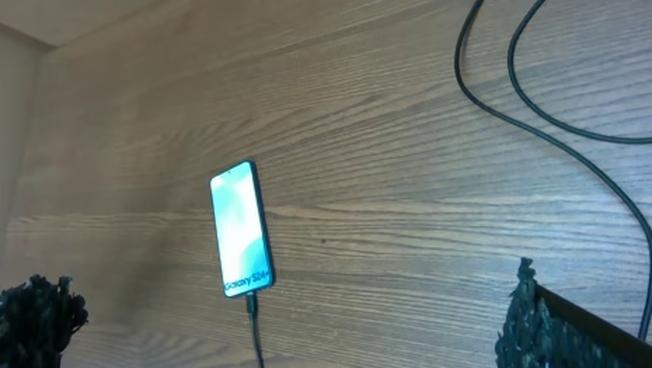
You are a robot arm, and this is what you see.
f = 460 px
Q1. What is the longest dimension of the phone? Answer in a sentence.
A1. The longest side of the phone is approximately 155 millimetres.

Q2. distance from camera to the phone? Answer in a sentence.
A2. The camera depth at the phone is 547 millimetres.

